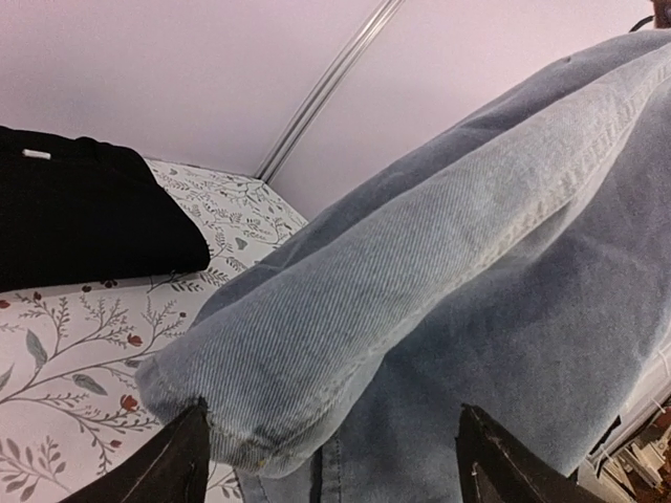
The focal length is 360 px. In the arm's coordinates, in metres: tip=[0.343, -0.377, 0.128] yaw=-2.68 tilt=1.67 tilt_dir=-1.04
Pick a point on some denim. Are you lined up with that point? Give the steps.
Denim: at (329, 343)
Where the gripper would land if lowered vertically: (326, 433)
Gap right in the picture ≈ -0.017 m
Gap up in the picture ≈ 0.005 m
Picture right, in the arm's axes = (cos(yaw), sin(yaw)) = (cos(-2.68), sin(-2.68)) = (-0.895, -0.445)
Picture up, in the arm's axes = (-sin(yaw), cos(yaw)) = (0.445, -0.895)
Move = gap right × picture right + gap up × picture up = -0.017 × (-0.895, -0.445) + 0.005 × (0.445, -0.895) = (0.017, 0.003) m
Target = tip + move = (0.343, -0.377) + (0.017, 0.003) = (0.360, -0.374) m
Length of the move = √(0.017² + 0.003²) = 0.017 m
Lined up (within 0.02 m)? 0.017 < 0.02, so yes
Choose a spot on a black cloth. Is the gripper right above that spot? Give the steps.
Black cloth: at (87, 215)
Where the gripper would land if lowered vertically: (326, 433)
Gap right in the picture ≈ -0.186 m
Gap up in the picture ≈ 0.179 m
Picture right, in the arm's axes = (cos(yaw), sin(yaw)) = (cos(-2.68), sin(-2.68)) = (-0.895, -0.445)
Picture up, in the arm's axes = (-sin(yaw), cos(yaw)) = (0.445, -0.895)
Move = gap right × picture right + gap up × picture up = -0.186 × (-0.895, -0.445) + 0.179 × (0.445, -0.895) = (0.246, -0.077) m
Target = tip + move = (0.343, -0.377) + (0.246, -0.077) = (0.589, -0.454) m
Length of the move = √(0.246² + (-0.077)²) = 0.258 m
Lined up (within 0.02 m)? 0.258 ≥ 0.02, so no
